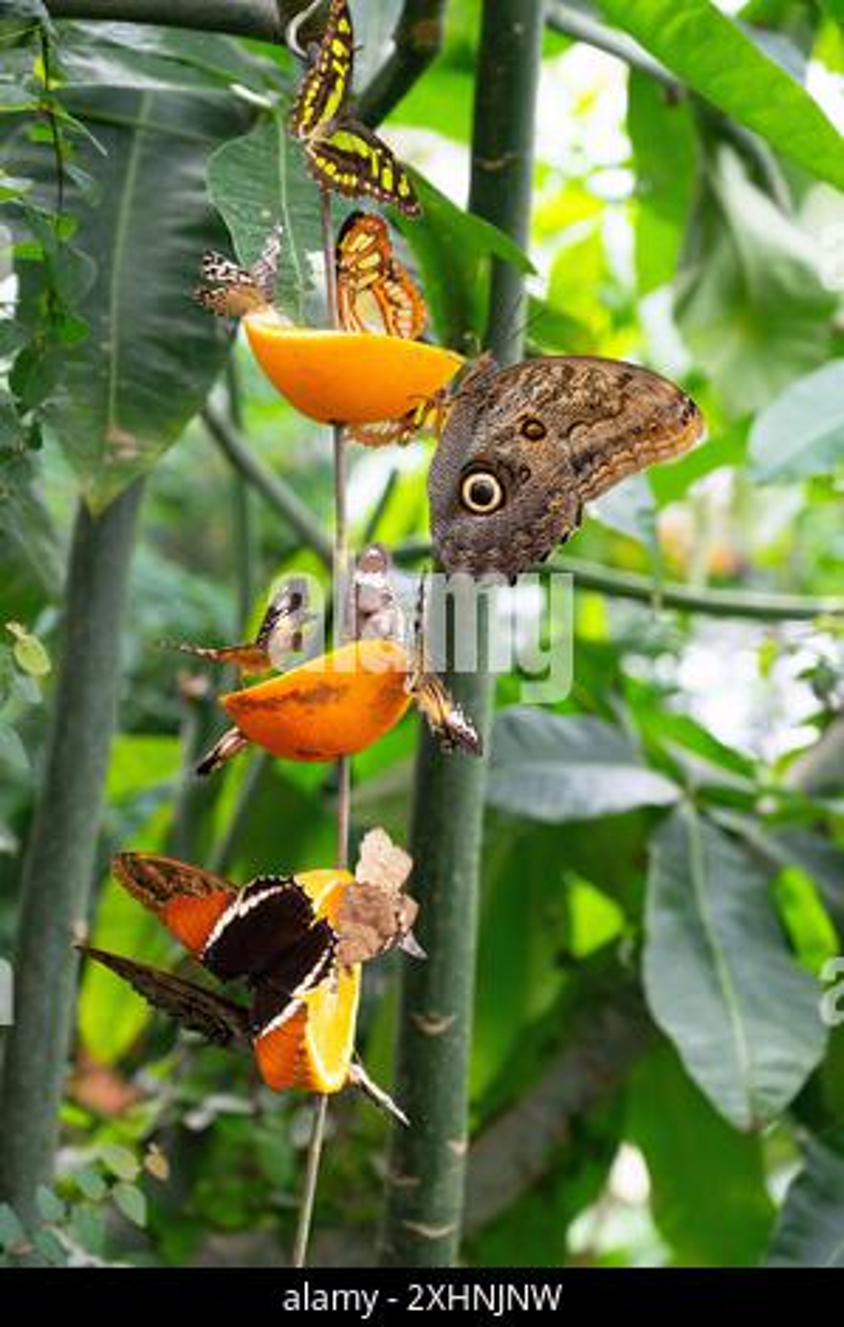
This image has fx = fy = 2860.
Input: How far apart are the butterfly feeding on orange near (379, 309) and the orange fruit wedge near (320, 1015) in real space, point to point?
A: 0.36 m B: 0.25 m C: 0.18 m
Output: B
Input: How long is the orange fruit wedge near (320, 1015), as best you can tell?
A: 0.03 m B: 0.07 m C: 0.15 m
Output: B
